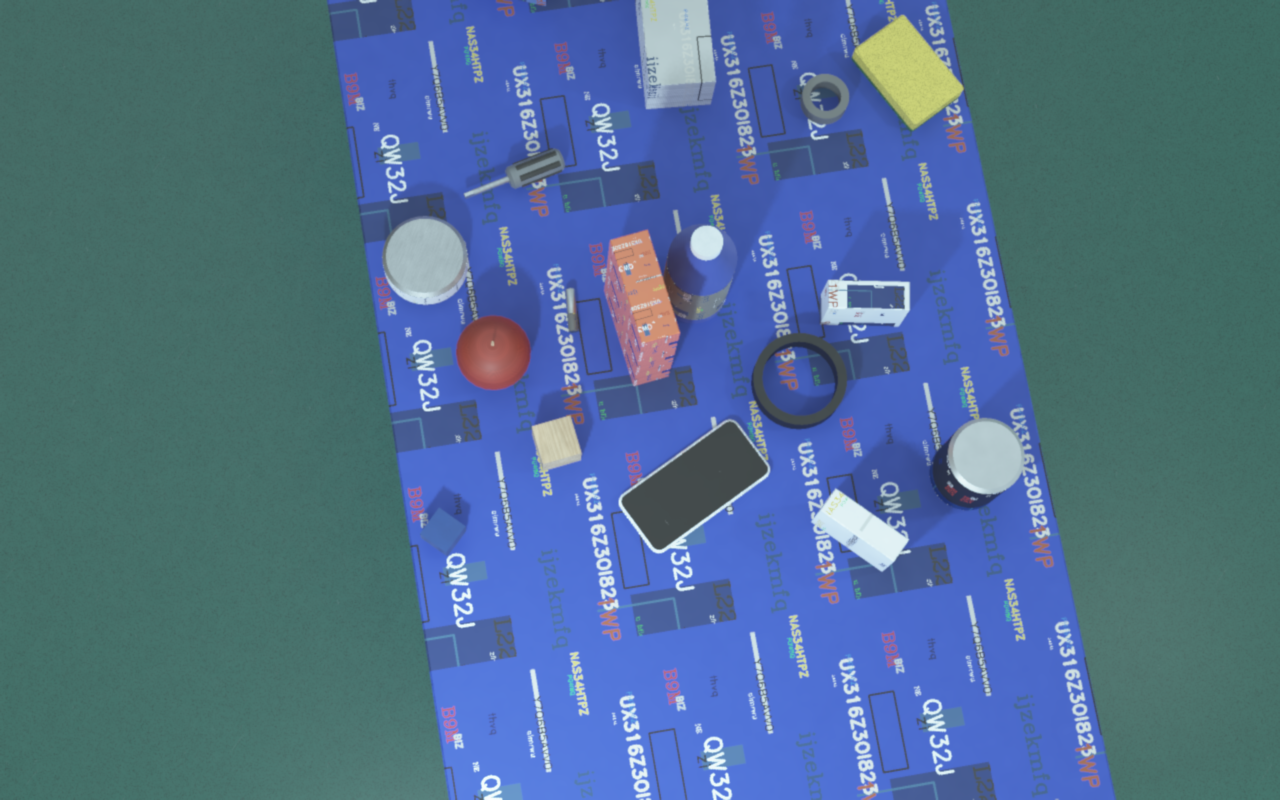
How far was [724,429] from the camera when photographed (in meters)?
2.191

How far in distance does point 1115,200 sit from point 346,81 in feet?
4.556

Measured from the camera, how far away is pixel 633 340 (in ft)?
6.842

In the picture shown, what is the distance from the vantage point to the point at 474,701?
2.132 m

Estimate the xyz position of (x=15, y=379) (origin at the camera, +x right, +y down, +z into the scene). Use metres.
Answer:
(-0.882, -0.029, 3.087)

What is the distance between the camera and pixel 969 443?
209.5 centimetres

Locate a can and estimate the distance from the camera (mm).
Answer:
[425, 260], 2185 mm

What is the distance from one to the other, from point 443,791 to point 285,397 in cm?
59.8

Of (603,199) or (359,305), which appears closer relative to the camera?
(603,199)

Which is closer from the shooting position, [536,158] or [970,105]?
[536,158]

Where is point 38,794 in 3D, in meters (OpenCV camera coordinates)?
(-0.818, 0.536, 2.971)

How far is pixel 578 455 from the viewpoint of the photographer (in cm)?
215.5

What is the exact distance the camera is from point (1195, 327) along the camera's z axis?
3.182 m

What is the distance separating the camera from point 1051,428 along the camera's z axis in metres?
3.141

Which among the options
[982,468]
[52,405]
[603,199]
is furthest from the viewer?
[52,405]

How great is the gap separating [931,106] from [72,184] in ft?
4.705

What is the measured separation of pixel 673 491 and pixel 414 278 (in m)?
0.335

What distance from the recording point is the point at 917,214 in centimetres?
225.5
